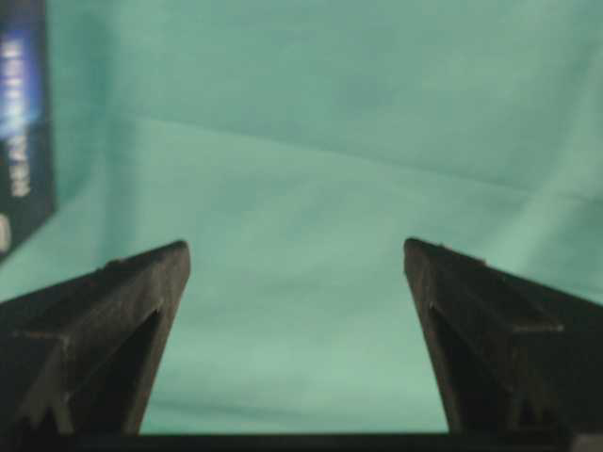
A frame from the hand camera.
range to the spot at 310,281 (cm): 39.9
farther of the box near 24,123 and the spot at 236,314: spot at 236,314
the spot at 209,69 distance from viewpoint (cm): 35.0
straight-line distance the spot at 236,314 to the box near 24,123 (cm): 17.7
deeper object, the spot at 403,366 vs the spot at 570,301: spot at 403,366
the spot at 447,137 camera distance (cm): 35.8
lens-to-spot at 310,332 distance (cm): 41.5
